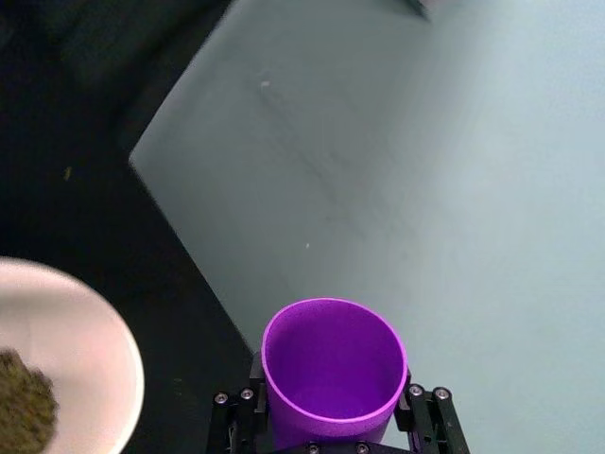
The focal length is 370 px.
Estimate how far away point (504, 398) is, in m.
0.621
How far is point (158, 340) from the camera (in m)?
0.362
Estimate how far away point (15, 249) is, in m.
0.314
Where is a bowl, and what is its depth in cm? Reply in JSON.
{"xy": [66, 331], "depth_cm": 24.6}
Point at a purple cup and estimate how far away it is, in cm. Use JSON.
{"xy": [335, 361], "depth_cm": 16.5}
